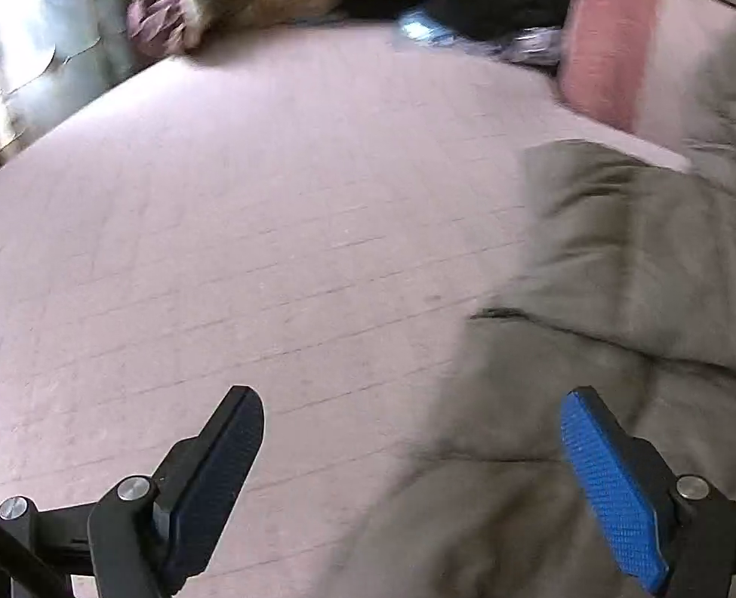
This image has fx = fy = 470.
Which is nearest the camera out of the pink quilted bed @ <233, 246> and the olive-grey puffer jacket @ <703, 366>? olive-grey puffer jacket
How far is the spot at pixel <138, 82> from me, looking through this camera (cm)? Digits only. 51.6
what depth is the spot at pixel <20, 275> at
Answer in cm. Digits only. 28.2
